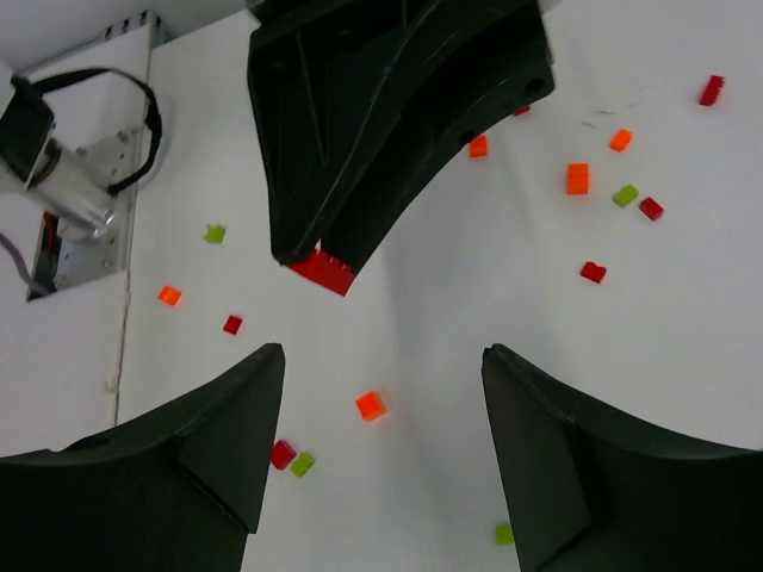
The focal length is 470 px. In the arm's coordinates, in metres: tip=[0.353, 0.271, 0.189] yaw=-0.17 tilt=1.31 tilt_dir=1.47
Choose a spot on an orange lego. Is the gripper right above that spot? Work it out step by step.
Orange lego: at (578, 175)
Where the gripper would land: (464, 442)
Error right in the image ≈ 0.108 m
Error up in the image ≈ 0.195 m
Image right, in the arm's axes = (cos(yaw), sin(yaw)) = (cos(-0.17), sin(-0.17)) = (0.986, -0.169)
Image up, in the arm's axes = (-sin(yaw), cos(yaw)) = (0.169, 0.986)
Move = error right × image right + error up × image up = 0.108 × (0.986, -0.169) + 0.195 × (0.169, 0.986) = (0.139, 0.174) m
Goal = tip + move = (0.353, 0.271) + (0.139, 0.174) = (0.492, 0.445) m
Length of the move = √(0.139² + 0.174²) = 0.223 m
Lined up (within 0.02 m)? 0.223 ≥ 0.02, so no
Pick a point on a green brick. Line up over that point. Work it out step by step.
Green brick: at (626, 196)
Where the gripper would land: (464, 442)
Error right in the image ≈ 0.139 m
Error up in the image ≈ 0.173 m
Image right, in the arm's axes = (cos(yaw), sin(yaw)) = (cos(-0.17), sin(-0.17)) = (0.986, -0.169)
Image up, in the arm's axes = (-sin(yaw), cos(yaw)) = (0.169, 0.986)
Move = error right × image right + error up × image up = 0.139 × (0.986, -0.169) + 0.173 × (0.169, 0.986) = (0.166, 0.147) m
Goal = tip + move = (0.353, 0.271) + (0.166, 0.147) = (0.519, 0.418) m
Length of the move = √(0.166² + 0.147²) = 0.222 m
Already lined up (within 0.02 m)? 0.222 ≥ 0.02, so no
